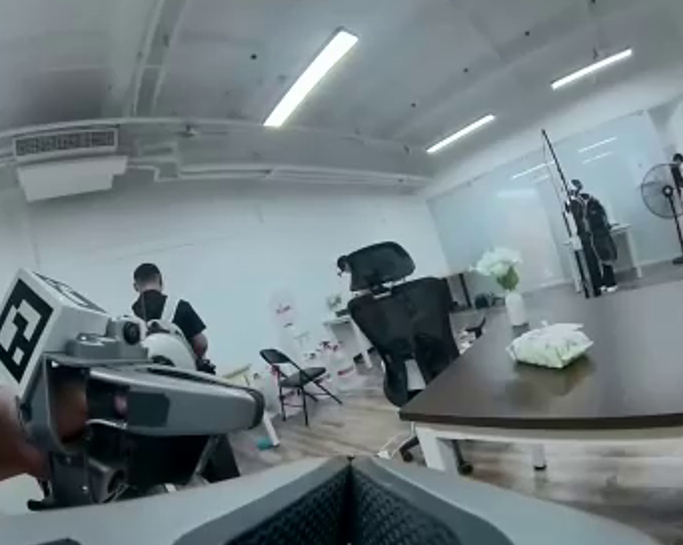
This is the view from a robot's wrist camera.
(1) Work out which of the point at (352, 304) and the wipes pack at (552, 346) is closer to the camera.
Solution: The wipes pack at (552, 346).
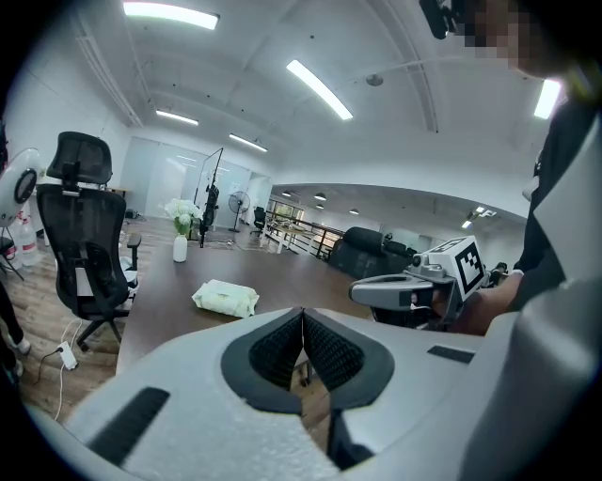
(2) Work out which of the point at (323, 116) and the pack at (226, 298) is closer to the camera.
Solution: The pack at (226, 298).
